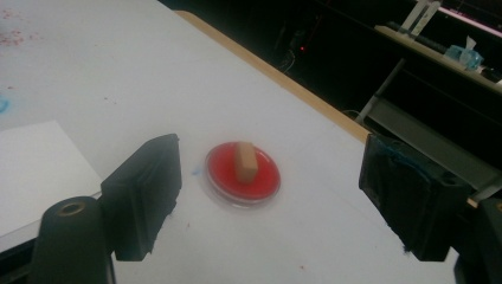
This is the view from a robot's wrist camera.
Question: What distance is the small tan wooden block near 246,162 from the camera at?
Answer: The camera is 9.3 inches from the small tan wooden block near 246,162.

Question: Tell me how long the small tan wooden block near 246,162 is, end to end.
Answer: Approximately 1.6 inches.

